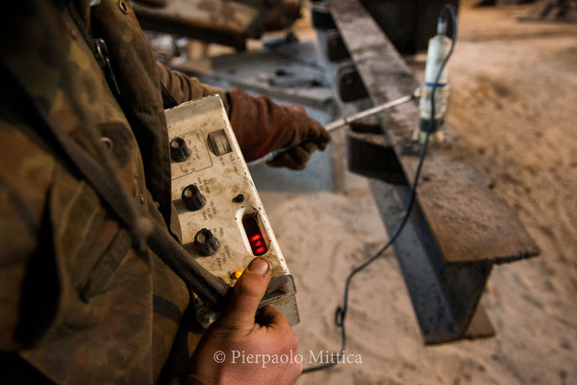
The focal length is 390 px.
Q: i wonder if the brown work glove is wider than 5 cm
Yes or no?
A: yes
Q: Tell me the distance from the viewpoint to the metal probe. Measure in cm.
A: 88.4
